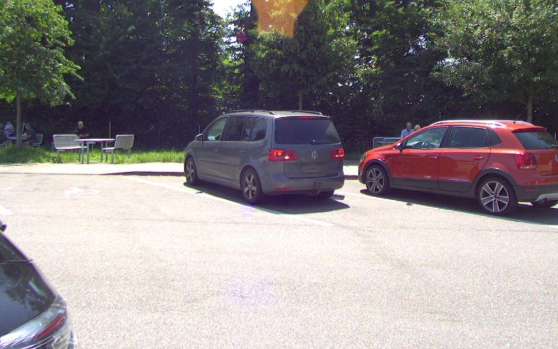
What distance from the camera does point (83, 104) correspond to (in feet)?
84.3

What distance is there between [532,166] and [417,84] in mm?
16784

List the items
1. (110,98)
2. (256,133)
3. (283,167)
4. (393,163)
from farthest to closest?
(110,98)
(393,163)
(256,133)
(283,167)

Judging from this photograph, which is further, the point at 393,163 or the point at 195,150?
the point at 195,150

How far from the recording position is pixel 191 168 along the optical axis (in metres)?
11.5

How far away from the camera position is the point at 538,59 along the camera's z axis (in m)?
17.0

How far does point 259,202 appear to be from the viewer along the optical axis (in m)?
9.27

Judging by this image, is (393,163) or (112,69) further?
(112,69)

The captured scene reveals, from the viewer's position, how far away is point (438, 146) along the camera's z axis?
9.50 m

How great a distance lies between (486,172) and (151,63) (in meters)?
20.4

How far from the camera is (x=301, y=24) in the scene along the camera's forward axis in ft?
59.9

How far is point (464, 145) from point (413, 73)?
1781 centimetres

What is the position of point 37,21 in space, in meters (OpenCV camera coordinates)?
(-8.84, -5.33, 18.05)

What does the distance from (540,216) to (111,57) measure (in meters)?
22.8

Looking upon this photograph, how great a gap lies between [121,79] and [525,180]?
841 inches

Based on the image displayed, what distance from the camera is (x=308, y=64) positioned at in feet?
59.7

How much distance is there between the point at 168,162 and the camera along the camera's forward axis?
1527 centimetres

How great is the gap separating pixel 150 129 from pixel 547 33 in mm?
18598

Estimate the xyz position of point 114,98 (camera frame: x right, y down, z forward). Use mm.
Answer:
(-8536, -3778, 26260)

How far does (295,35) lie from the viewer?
17651 mm

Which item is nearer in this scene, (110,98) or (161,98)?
(110,98)

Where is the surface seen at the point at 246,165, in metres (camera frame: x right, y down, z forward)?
(-0.61, -0.16, 9.53)

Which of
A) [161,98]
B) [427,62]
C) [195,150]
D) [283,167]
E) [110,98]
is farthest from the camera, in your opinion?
[161,98]
